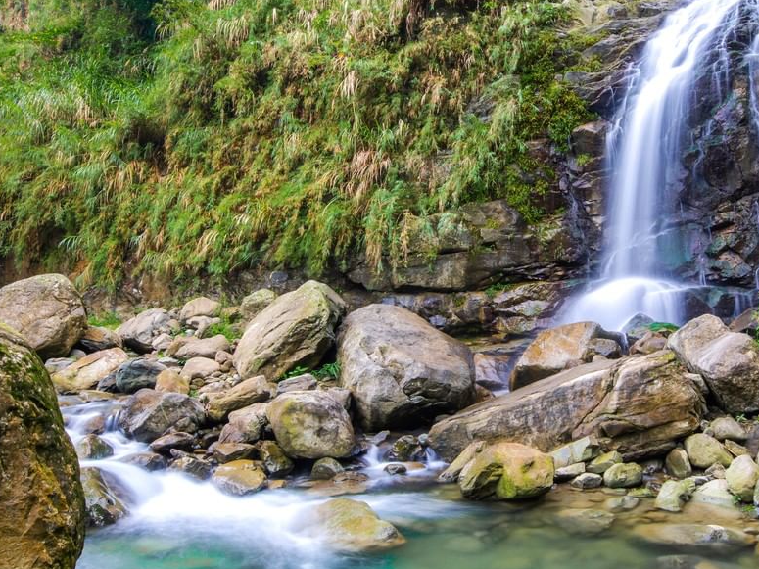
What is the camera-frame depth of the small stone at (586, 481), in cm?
510.9
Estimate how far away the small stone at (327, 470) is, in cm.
568.0
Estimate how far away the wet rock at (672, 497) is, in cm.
471.9
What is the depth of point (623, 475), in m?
5.098
